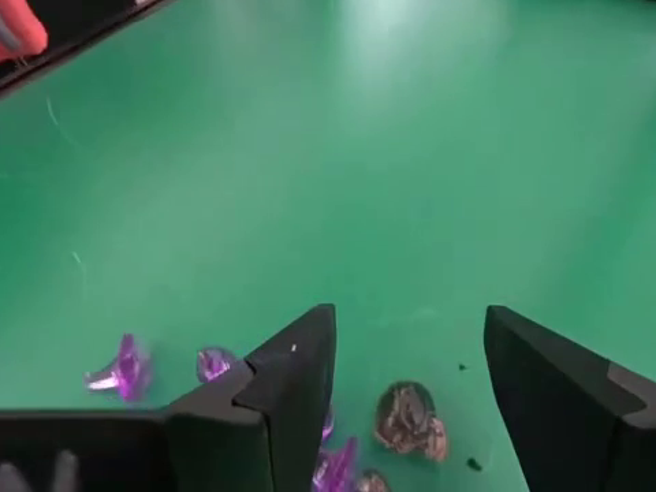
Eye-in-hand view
I'm curious how wide the dark trinket is. Tell me briefly. -> That'd be about 2.2 cm.
